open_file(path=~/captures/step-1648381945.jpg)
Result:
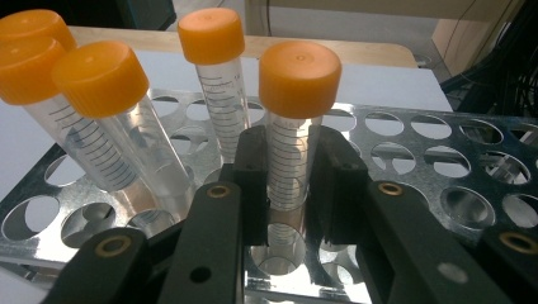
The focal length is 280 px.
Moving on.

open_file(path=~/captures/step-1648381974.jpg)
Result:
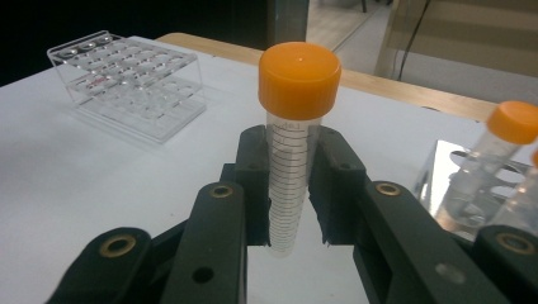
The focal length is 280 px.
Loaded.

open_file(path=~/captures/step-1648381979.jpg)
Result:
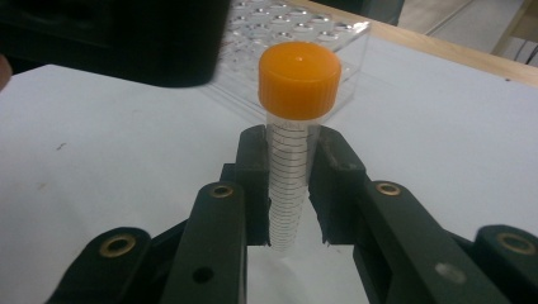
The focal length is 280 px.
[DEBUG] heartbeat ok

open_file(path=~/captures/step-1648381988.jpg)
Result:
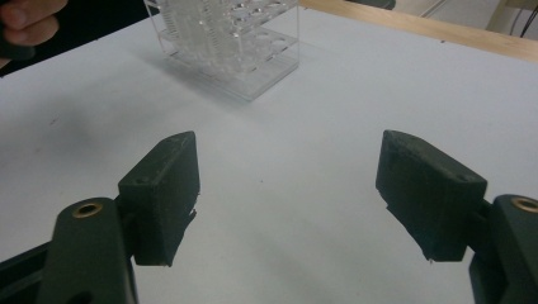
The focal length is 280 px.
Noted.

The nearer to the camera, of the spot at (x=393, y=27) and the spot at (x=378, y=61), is the spot at (x=378, y=61).
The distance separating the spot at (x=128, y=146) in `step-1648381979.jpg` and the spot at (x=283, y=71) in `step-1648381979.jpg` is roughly 8.1 inches.
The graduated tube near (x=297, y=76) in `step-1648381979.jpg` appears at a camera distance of 2.5 inches.
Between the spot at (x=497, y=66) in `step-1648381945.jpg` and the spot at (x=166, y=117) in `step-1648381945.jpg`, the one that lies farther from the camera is the spot at (x=497, y=66) in `step-1648381945.jpg`.
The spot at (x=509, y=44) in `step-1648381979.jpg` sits 46.4 inches from the camera.
